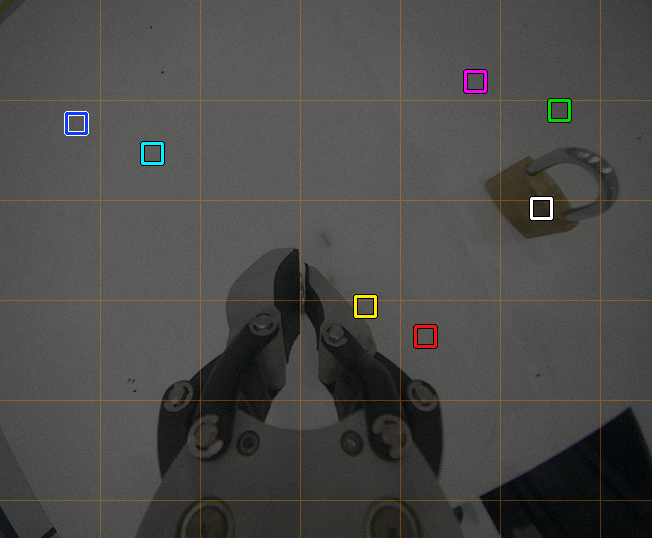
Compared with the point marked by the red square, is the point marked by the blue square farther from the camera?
yes

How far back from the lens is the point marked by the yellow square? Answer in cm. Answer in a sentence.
The distance between the lens and the point marked by the yellow square is 15.8 centimeters.

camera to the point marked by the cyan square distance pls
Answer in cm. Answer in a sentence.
In this image, the depth of the point marked by the cyan square is roughly 17.5 centimeters.

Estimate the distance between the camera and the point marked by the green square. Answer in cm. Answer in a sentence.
The camera is separated from the point marked by the green square by 14.7 centimeters.

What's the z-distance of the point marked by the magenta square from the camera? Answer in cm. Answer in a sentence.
From where the picture was taken, the point marked by the magenta square is about 15.2 centimeters away.

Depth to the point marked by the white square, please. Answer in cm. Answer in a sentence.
From the viewpoint of this photo, the point marked by the white square is 12.2 centimeters away.

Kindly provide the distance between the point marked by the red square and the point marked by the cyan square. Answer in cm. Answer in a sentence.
The direct distance between the point marked by the red square and the point marked by the cyan square works out to 23.1 centimeters.

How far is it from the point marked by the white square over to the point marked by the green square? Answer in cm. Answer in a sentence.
The distance separating the point marked by the white square and the point marked by the green square is roughly 9.1 centimeters.

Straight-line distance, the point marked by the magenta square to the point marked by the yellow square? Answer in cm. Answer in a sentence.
The point marked by the magenta square and the point marked by the yellow square sit about 16.8 centimeters from each other.

